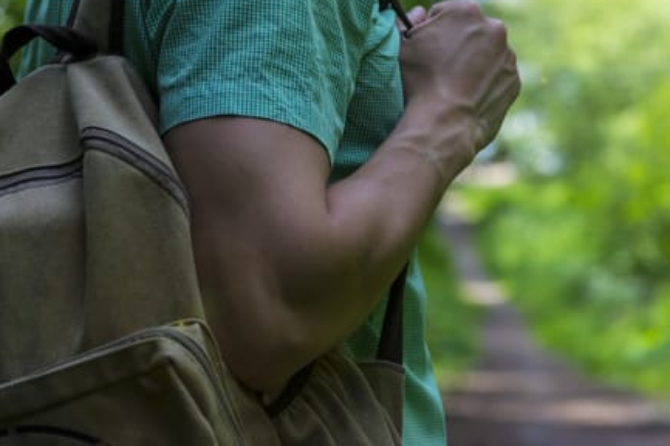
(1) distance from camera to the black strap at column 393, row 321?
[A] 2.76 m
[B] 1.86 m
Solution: [B] 1.86 m
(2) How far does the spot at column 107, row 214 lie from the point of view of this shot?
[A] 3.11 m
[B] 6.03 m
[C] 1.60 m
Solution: [C] 1.60 m
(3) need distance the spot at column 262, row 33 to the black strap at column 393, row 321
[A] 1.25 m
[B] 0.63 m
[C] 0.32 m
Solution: [C] 0.32 m
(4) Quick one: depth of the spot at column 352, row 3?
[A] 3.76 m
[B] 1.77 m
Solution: [B] 1.77 m
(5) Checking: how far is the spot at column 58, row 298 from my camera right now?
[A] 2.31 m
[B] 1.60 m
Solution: [B] 1.60 m
